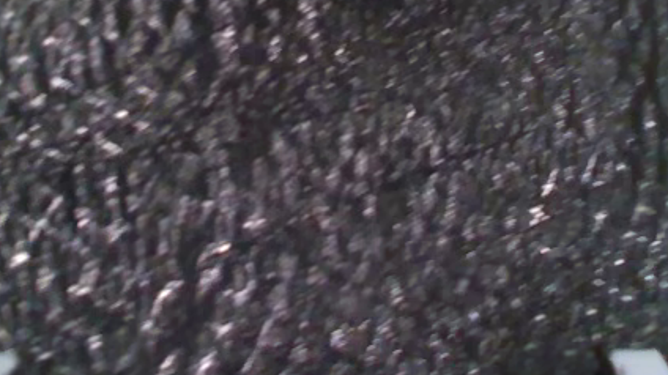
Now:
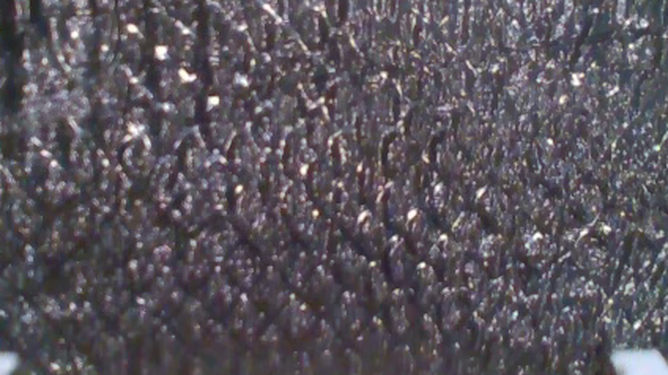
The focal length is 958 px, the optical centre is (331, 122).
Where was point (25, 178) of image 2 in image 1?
out of view
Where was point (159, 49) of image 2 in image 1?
out of view
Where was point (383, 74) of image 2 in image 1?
out of view
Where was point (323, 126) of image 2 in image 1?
out of view
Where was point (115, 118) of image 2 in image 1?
out of view
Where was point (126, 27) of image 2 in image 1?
out of view
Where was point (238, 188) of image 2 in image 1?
out of view
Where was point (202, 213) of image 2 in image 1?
out of view
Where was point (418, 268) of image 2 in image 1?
out of view
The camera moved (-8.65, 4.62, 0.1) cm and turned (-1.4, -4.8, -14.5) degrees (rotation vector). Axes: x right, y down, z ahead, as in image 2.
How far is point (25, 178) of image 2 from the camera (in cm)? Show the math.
Same point in image 1: out of view, so can't triangulate
Depth by eye ≈ 22.9 cm
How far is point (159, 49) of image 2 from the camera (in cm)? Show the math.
Same point in image 1: out of view, so can't triangulate
Depth by eye ≈ 23.5 cm
